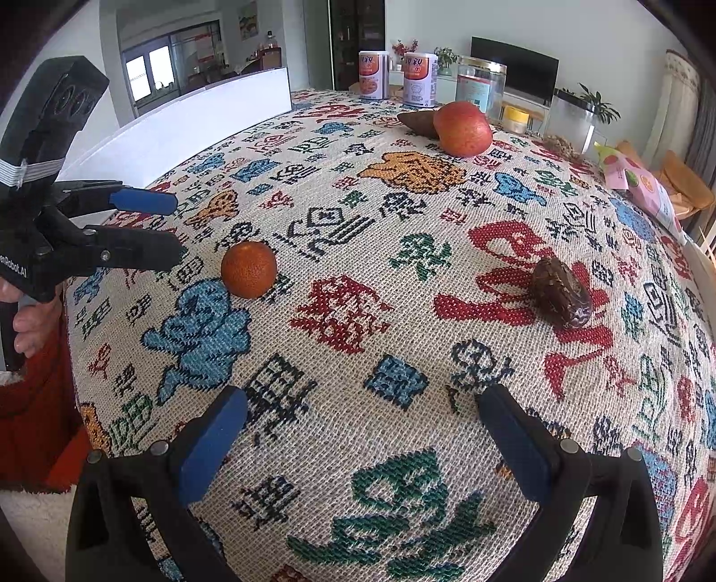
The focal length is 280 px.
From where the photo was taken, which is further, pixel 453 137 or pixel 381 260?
pixel 453 137

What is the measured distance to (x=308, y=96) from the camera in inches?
21.49

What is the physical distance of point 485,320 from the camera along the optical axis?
13.5 centimetres

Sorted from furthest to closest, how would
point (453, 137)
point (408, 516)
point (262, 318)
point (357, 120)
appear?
point (357, 120) → point (453, 137) → point (262, 318) → point (408, 516)

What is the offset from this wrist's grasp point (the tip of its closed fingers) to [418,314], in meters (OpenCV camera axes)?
(0.027, -0.033, 0.009)

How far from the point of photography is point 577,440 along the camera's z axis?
9.0 cm

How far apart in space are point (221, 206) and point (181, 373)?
0.160 m

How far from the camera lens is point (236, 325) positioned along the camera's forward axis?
0.447ft

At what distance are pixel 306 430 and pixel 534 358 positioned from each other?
114 millimetres

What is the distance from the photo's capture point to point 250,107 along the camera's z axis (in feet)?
1.174

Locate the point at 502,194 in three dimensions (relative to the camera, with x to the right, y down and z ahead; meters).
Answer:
(0.130, -0.104, 0.215)

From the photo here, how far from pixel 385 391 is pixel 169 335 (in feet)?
0.414

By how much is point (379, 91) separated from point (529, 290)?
55.1cm

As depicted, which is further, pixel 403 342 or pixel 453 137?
pixel 453 137

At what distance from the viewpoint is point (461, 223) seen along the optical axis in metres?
0.186

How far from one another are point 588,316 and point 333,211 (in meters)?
0.184

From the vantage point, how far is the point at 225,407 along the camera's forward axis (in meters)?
0.088

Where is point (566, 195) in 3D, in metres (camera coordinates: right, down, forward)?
(0.225, -0.124, 0.223)

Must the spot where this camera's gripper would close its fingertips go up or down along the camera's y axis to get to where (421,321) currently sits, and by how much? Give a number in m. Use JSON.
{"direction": "up", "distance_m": 0.030}

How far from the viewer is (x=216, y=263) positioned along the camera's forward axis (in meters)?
0.166

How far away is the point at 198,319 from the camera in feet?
0.454

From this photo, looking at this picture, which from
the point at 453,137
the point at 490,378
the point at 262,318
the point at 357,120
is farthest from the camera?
the point at 357,120

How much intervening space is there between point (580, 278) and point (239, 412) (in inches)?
8.78

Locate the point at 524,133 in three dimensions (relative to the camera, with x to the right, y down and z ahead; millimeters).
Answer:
(294, -316, 359)

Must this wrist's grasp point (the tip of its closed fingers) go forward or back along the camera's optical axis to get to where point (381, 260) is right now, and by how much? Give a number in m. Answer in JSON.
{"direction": "forward", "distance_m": 0.032}

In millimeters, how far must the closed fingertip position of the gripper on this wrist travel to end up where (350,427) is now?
28

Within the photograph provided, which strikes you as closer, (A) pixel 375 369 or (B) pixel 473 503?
(B) pixel 473 503
